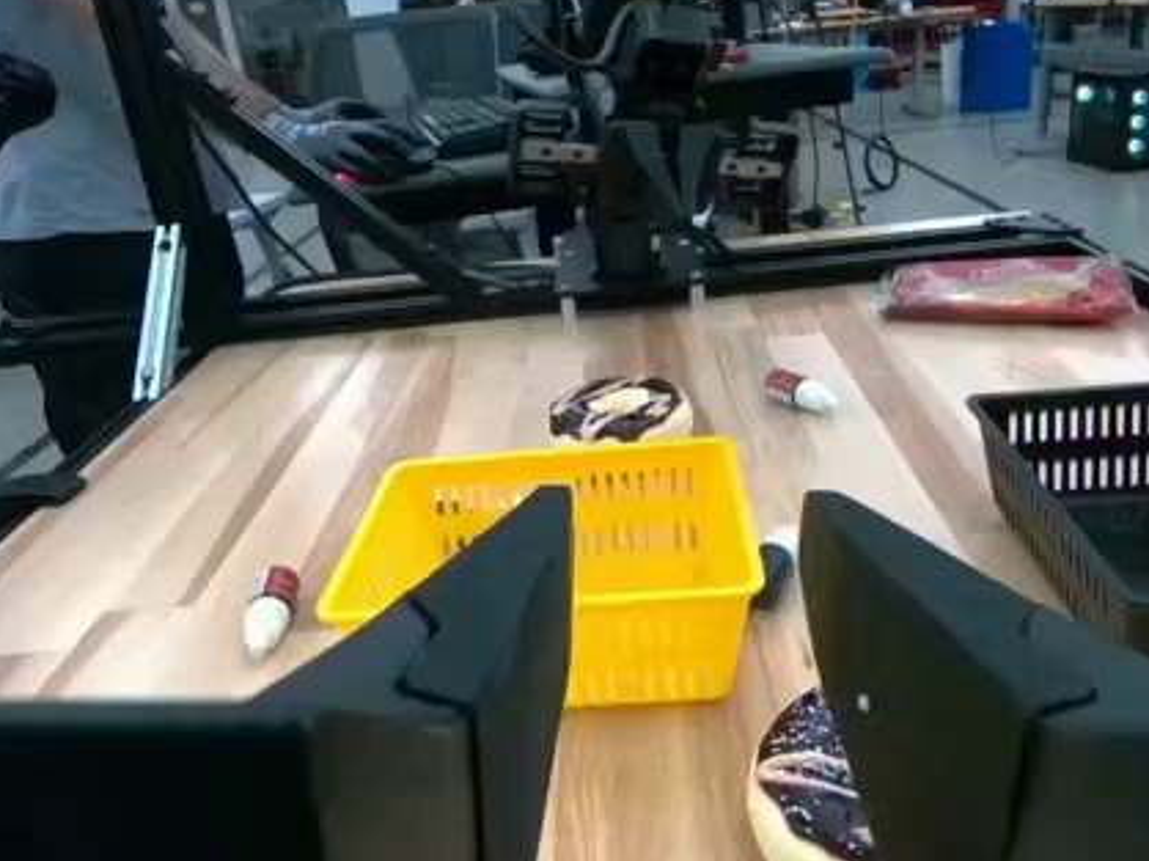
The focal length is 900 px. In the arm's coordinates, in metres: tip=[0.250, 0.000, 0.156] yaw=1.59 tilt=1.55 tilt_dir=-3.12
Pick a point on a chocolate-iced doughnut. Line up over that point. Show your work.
Chocolate-iced doughnut: at (804, 804)
Where the gripper would land: below the picture
Gap right in the picture ≈ 0.031 m
Gap up in the picture ≈ 0.089 m
Picture right, in the arm's axes = (cos(yaw), sin(yaw)) = (cos(1.59), sin(1.59)) = (-0.019, 1.000)
Picture up, in the arm's axes = (-sin(yaw), cos(yaw)) = (-1.000, -0.019)
Move = gap right * picture right + gap up * picture up = 0.031 * (-0.019, 1.000) + 0.089 * (-1.000, -0.019) = (-0.090, 0.029) m
Goal = tip + move = (0.250, 0.000) + (-0.090, 0.029) = (0.160, 0.029) m
Length of the move = sqrt((-0.090)^2 + 0.029^2) = 0.095 m
Lined up already (within 0.02 m)? 0.095 >= 0.02, so no
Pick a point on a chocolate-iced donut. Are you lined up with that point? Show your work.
Chocolate-iced donut: at (619, 411)
Where the gripper would land: below the picture
Gap right in the picture ≈ -0.016 m
Gap up in the picture ≈ 0.356 m
Picture right, in the arm's axes = (cos(yaw), sin(yaw)) = (cos(1.59), sin(1.59)) = (-0.019, 1.000)
Picture up, in the arm's axes = (-sin(yaw), cos(yaw)) = (-1.000, -0.019)
Move = gap right * picture right + gap up * picture up = -0.016 * (-0.019, 1.000) + 0.356 * (-1.000, -0.019) = (-0.356, -0.023) m
Goal = tip + move = (0.250, 0.000) + (-0.356, -0.023) = (-0.106, -0.023) m
Length of the move = sqrt((-0.356)^2 + (-0.023)^2) = 0.357 m
Lined up (within 0.02 m)? 0.357 >= 0.02, so no
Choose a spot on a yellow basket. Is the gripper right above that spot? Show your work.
Yellow basket: at (680, 656)
Where the gripper would land: below the picture
Gap right in the picture ≈ 0.002 m
Gap up in the picture ≈ 0.151 m
Picture right, in the arm's axes = (cos(yaw), sin(yaw)) = (cos(1.59), sin(1.59)) = (-0.019, 1.000)
Picture up, in the arm's axes = (-sin(yaw), cos(yaw)) = (-1.000, -0.019)
Move = gap right * picture right + gap up * picture up = 0.002 * (-0.019, 1.000) + 0.151 * (-1.000, -0.019) = (-0.151, -0.001) m
Goal = tip + move = (0.250, 0.000) + (-0.151, -0.001) = (0.099, -0.001) m
Length of the move = sqrt((-0.151)^2 + (-0.001)^2) = 0.151 m
Lined up (within 0.02 m)? 0.151 >= 0.02, so no
